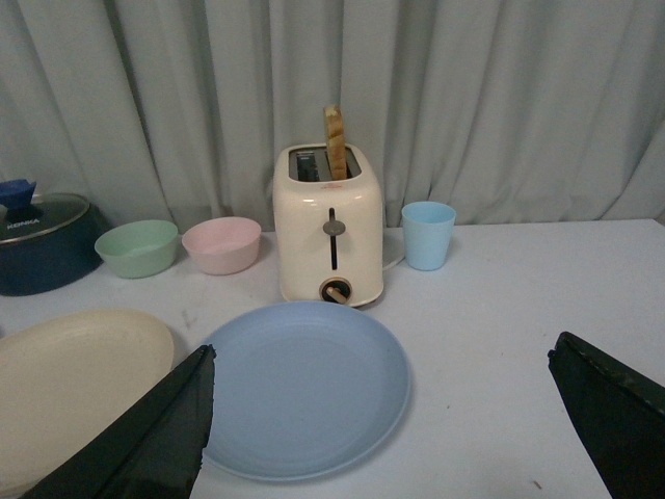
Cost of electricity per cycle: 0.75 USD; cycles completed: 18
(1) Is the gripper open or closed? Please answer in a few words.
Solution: The gripper is open.
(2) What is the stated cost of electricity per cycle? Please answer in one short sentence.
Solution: The stated cost of electricity per cycle is 0.75 USD.
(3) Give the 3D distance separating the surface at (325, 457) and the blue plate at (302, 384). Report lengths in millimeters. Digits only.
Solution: 87
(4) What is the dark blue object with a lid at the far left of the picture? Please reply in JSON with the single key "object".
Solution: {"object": "cooking pot"}
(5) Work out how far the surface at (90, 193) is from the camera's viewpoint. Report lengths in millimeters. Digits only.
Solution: 654
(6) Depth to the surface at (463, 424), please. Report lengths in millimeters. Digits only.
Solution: 380
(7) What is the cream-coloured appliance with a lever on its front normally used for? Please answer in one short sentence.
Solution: It is normally used for toasting slices of bread.
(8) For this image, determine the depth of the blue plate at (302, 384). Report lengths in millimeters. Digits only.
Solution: 423
